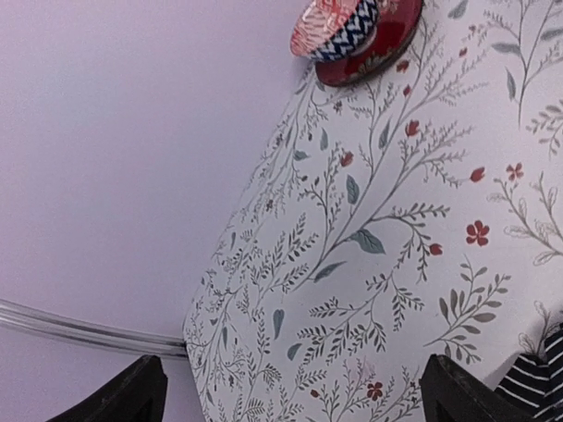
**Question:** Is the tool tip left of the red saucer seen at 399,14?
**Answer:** yes

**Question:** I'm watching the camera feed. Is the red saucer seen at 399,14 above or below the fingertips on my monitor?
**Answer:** above

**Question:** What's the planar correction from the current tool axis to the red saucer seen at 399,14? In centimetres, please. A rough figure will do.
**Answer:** right by 11 centimetres, up by 16 centimetres

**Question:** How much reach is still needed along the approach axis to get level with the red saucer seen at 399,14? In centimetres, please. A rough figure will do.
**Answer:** approximately 27 centimetres

